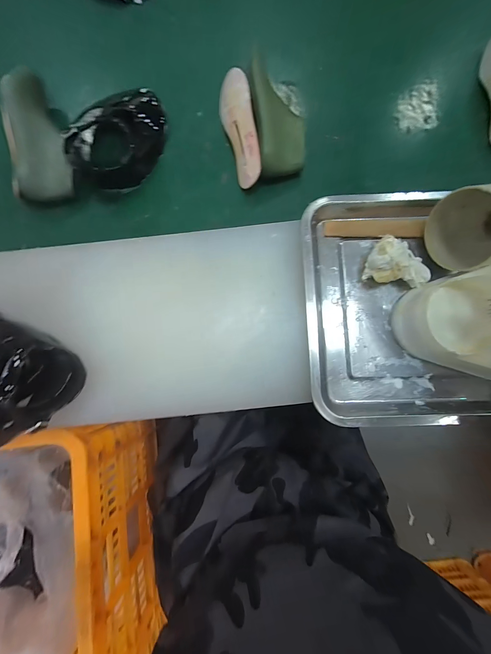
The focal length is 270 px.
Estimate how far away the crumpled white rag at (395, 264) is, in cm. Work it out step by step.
Endpoints: (361, 274), (431, 274)
Real size ~ 8.7 cm
Size in the image = 431 - 361 = 70 px
Distance from the camera = focal length * real size / size in the image = 270 * 8.7 / 70 = 33.6 cm
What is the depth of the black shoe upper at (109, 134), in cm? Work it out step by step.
Endpoints: (63, 136), (167, 136)
Real size ~ 15.7 cm
Size in the image = 167 - 63 = 104 px
Distance from the camera = focal length * real size / size in the image = 270 * 15.7 / 104 = 40.8 cm
